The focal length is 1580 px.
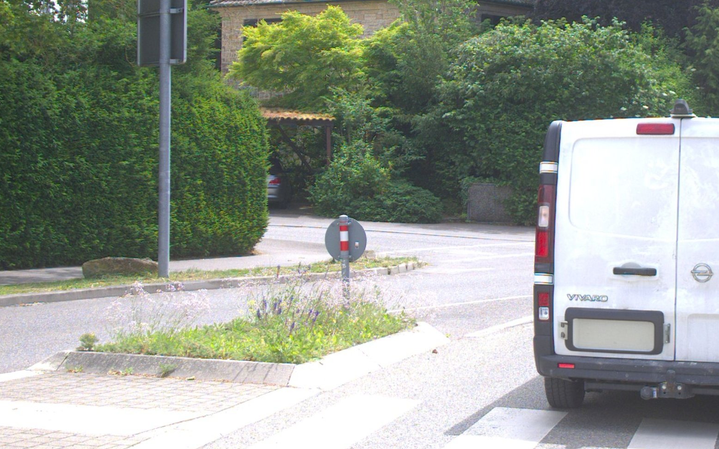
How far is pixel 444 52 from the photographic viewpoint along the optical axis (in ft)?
144

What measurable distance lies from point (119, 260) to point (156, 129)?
14.7ft

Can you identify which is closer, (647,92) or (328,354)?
(328,354)

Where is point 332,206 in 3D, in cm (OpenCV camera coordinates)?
(-73, -50, 4246)

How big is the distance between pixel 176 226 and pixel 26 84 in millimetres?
3831

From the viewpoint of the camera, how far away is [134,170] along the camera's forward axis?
26.0 m

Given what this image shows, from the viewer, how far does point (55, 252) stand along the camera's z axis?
973 inches

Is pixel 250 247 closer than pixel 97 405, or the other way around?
pixel 97 405

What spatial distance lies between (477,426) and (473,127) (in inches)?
1309

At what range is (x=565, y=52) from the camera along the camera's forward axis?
139ft

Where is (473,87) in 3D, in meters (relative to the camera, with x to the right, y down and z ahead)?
(3.10, -3.70, 42.82)

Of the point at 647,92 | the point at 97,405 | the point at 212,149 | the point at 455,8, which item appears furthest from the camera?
the point at 455,8

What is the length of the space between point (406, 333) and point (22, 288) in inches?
321

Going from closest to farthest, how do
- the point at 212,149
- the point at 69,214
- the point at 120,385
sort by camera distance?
the point at 120,385
the point at 69,214
the point at 212,149

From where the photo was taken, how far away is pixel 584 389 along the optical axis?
32.7 feet

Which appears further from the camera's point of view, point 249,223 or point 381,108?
point 381,108

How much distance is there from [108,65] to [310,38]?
787 inches

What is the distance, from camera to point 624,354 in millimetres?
9433

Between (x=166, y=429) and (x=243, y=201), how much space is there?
62.5 feet

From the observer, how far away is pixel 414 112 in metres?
45.0

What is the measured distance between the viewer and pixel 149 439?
29.2 feet

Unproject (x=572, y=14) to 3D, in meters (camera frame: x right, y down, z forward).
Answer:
(6.73, -6.61, 49.81)

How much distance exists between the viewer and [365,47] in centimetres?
4621
